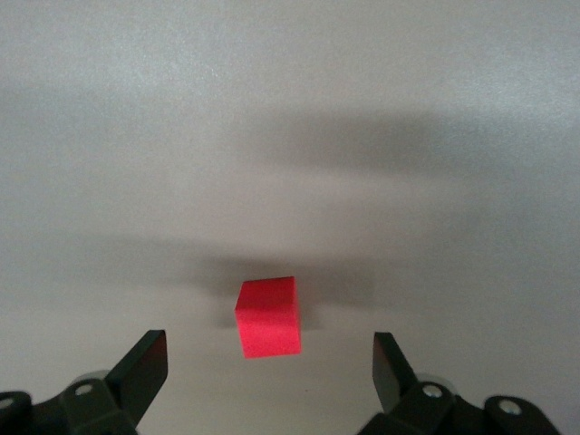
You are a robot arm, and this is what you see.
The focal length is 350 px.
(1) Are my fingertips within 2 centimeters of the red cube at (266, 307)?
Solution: Nope.
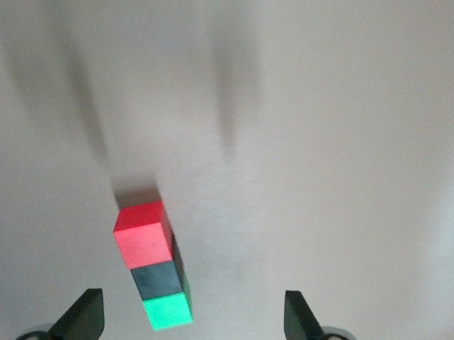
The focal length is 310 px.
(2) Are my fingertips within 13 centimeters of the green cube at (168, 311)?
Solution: Yep.
